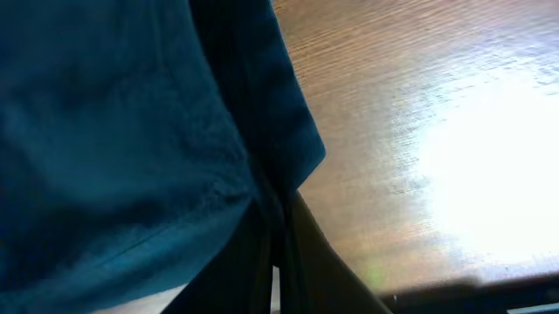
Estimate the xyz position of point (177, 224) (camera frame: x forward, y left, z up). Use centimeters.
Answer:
(24.8, 8.7, -6.0)

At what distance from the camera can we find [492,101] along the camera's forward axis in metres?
0.185

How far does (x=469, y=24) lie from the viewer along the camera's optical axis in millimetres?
168

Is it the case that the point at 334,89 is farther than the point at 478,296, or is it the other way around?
the point at 478,296

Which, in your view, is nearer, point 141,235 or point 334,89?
point 334,89

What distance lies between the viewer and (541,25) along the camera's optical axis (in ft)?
0.542

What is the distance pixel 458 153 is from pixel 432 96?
4.9 cm

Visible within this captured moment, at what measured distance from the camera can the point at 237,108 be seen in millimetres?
206

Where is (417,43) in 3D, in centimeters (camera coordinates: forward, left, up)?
(17.5, -8.7, 7.0)

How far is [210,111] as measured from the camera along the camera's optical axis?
8.23 inches

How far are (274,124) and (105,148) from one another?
0.141 meters

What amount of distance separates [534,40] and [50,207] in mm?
392

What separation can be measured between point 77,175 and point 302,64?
212mm

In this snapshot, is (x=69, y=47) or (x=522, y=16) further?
(x=69, y=47)

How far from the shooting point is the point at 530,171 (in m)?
0.203

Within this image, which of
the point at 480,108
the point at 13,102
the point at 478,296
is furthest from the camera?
the point at 478,296

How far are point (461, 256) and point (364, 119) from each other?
0.154 m

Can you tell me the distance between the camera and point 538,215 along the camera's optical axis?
0.217 meters

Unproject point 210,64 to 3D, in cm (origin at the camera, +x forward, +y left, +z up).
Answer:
(19.6, 4.6, 6.3)

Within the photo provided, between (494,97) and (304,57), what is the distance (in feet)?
0.419

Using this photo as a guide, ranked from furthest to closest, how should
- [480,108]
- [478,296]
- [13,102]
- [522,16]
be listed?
1. [478,296]
2. [13,102]
3. [480,108]
4. [522,16]

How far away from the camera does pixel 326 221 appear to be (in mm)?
237

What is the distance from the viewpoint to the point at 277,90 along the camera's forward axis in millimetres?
197
